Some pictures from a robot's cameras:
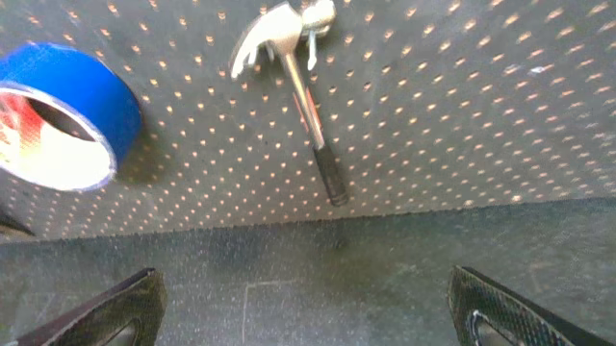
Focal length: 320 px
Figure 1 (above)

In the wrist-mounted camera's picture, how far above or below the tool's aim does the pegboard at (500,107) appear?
0.4 centimeters up

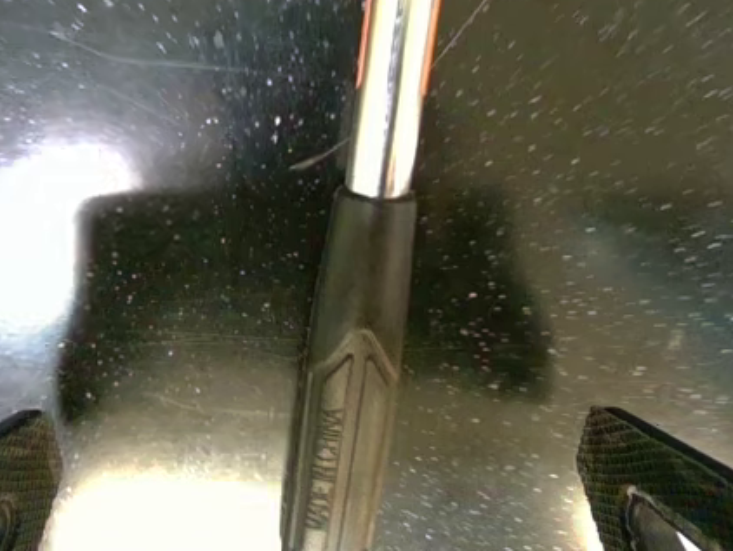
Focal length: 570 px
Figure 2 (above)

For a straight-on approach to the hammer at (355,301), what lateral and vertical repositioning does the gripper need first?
0.5 centimeters right; 2.5 centimeters up

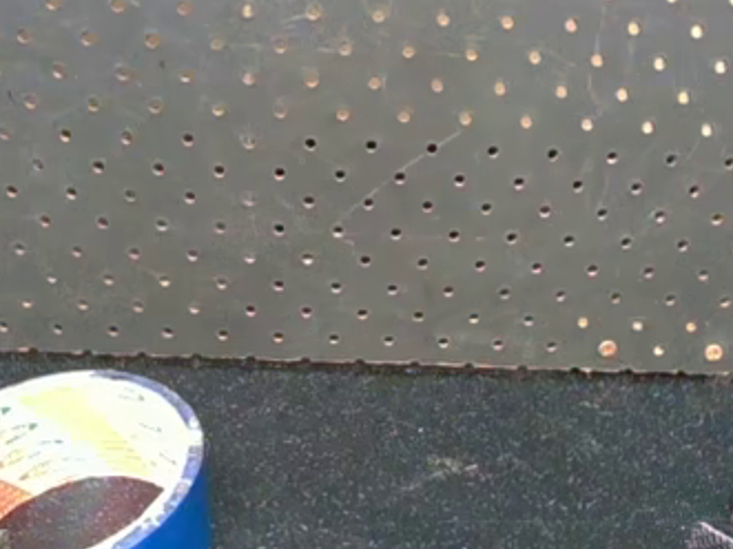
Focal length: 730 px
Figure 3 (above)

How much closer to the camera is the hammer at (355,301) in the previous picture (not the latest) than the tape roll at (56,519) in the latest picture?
17.9 centimeters

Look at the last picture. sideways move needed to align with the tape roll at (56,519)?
11.0 centimeters left

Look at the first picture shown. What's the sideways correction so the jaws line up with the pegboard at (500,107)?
15.1 centimeters right

